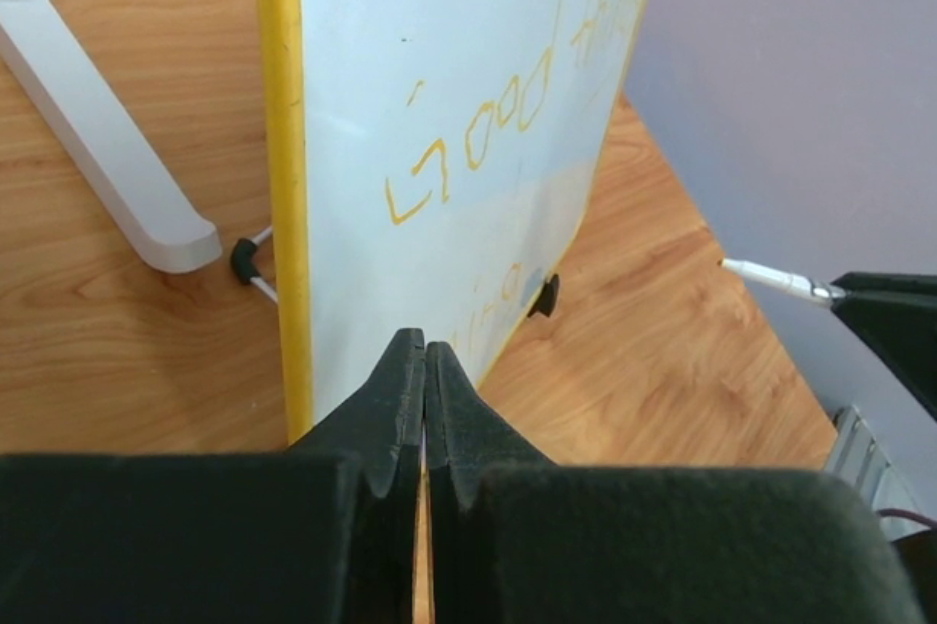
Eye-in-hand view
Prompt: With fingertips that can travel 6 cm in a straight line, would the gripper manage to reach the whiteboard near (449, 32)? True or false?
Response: false

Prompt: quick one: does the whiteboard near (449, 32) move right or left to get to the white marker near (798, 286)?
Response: right

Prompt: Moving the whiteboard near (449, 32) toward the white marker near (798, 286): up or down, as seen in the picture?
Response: down

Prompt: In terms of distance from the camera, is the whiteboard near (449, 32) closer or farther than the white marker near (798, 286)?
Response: closer

